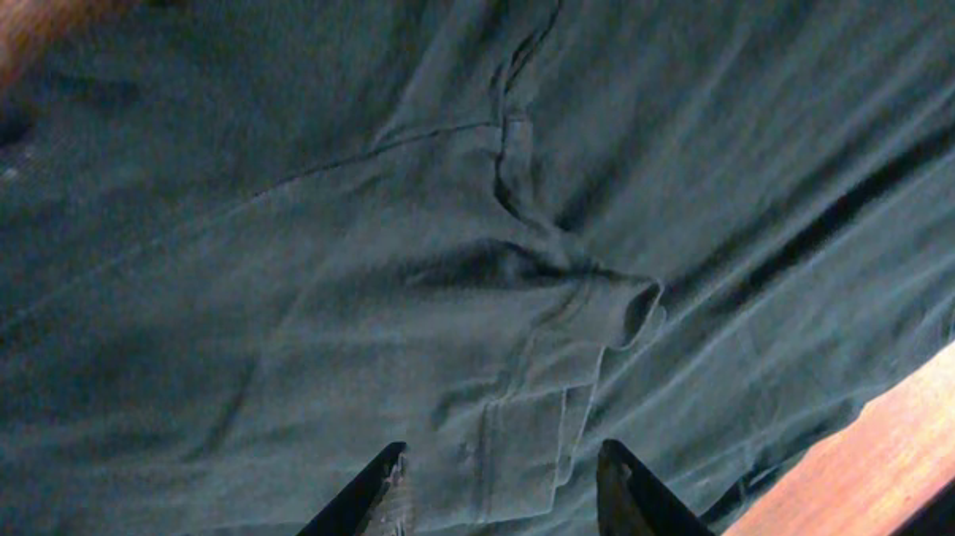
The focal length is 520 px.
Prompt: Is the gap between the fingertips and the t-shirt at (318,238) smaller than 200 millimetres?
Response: Yes.

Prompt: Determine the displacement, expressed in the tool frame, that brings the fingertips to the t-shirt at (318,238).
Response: 46 millimetres to the left / 27 millimetres up / 47 millimetres forward.

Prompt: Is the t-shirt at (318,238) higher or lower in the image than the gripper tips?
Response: Higher.

